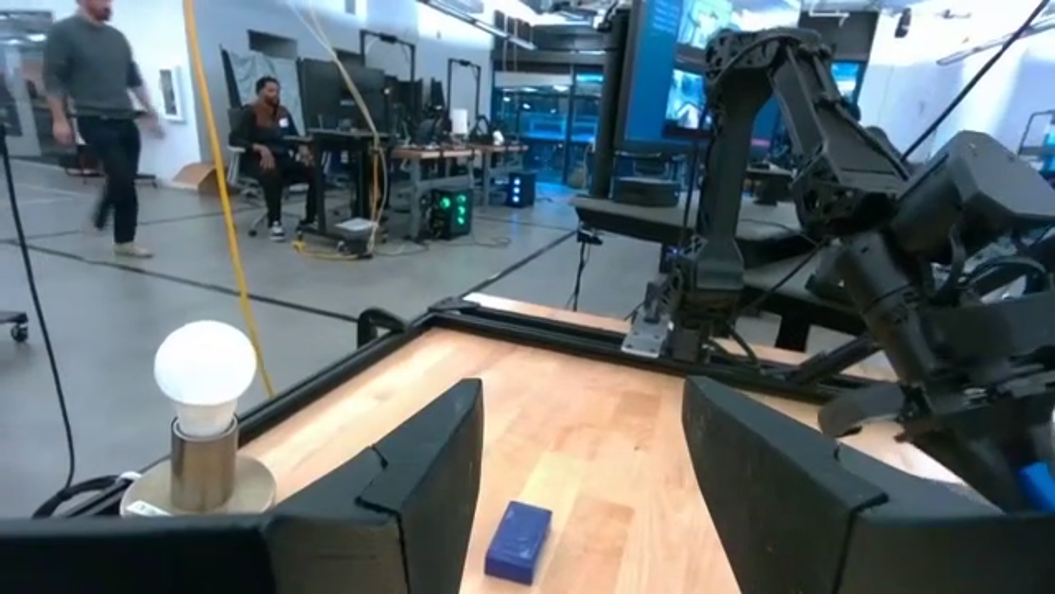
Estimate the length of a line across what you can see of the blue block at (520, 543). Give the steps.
Real size ≈ 3.5 cm
Edge pixels: (494, 535), (541, 550)
Apparent size = √((541 - 494)² + (550 - 535)²) = 49 px
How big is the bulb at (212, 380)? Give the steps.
Real size ≈ 6.9 cm
Edge pixels: (185, 325), (231, 418)
Apparent size = √((231 - 185)² + (418 - 325)²) = 104 px
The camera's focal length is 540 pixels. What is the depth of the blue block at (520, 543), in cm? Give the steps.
Depth = focal length × real size / apparent size = 540 × 3.5 / 49 = 38.6 cm
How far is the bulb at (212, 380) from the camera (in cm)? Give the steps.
Depth = focal length × real size / apparent size = 540 × 6.9 / 104 = 35.8 cm
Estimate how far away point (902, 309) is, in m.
0.363
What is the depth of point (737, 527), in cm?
8.3
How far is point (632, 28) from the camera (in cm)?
102.9
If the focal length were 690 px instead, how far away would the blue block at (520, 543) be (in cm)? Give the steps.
Depth = focal length × real size / apparent size = 690 × 3.5 / 49 = 49.3 cm
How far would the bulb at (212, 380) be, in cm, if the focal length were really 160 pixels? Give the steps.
Depth = focal length × real size / apparent size = 160 × 6.9 / 104 = 10.6 cm
